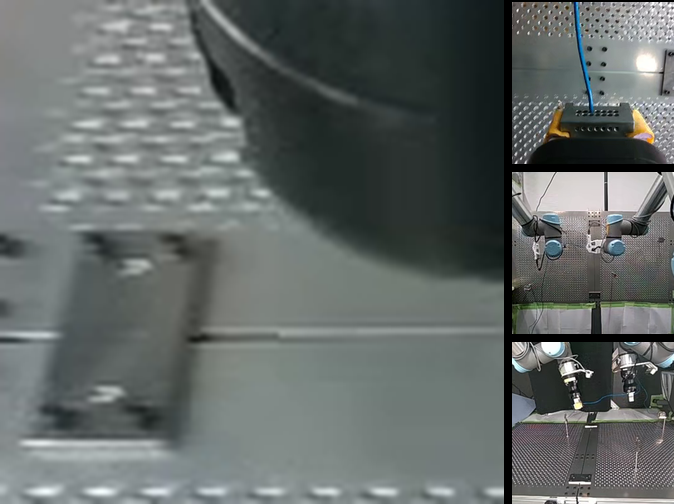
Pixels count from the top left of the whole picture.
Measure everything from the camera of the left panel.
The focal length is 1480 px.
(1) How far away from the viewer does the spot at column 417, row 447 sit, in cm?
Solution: It's 51.3 cm away.
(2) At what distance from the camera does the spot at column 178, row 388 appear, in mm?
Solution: Maybe 554 mm.
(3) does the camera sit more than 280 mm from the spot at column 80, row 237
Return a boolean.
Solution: true
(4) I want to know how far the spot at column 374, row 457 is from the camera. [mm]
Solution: Roughly 515 mm.
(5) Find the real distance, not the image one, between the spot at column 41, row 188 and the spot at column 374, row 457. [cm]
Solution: It's about 20.0 cm.
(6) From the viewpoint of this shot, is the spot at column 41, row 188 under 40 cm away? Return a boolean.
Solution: false
